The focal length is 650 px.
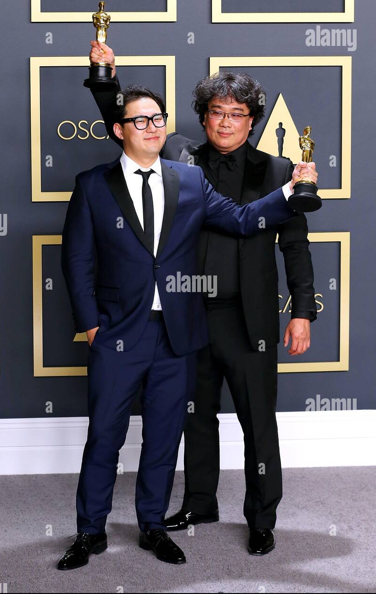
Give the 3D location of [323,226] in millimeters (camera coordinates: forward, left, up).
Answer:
(3365, -702, 363)

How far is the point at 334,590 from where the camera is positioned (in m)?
2.15

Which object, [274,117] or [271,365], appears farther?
[274,117]

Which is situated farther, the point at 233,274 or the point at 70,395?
the point at 70,395

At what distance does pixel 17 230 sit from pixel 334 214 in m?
1.62

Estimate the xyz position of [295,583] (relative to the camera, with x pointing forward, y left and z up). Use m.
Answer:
(2.19, -0.37, -0.98)

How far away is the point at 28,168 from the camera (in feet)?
10.7

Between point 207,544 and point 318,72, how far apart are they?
7.60ft

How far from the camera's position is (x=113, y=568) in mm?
2296

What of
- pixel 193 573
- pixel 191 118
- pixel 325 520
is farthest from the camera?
pixel 191 118

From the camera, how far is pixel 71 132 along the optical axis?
3.24 meters

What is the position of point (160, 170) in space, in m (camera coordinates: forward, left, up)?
(2.37, 0.10, 0.46)

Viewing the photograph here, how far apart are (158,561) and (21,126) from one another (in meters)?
2.15

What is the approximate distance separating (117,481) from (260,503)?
0.94 m

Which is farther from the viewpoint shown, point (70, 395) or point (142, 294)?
point (70, 395)

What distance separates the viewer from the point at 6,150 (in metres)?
3.26

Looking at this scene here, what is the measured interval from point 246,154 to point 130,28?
113cm

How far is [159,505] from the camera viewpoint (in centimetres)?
243

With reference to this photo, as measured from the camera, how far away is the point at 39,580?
220 centimetres

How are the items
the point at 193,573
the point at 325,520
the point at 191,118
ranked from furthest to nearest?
the point at 191,118, the point at 325,520, the point at 193,573

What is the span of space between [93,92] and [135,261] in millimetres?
640

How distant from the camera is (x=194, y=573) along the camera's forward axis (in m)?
2.26

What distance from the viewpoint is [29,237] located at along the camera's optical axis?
3287mm
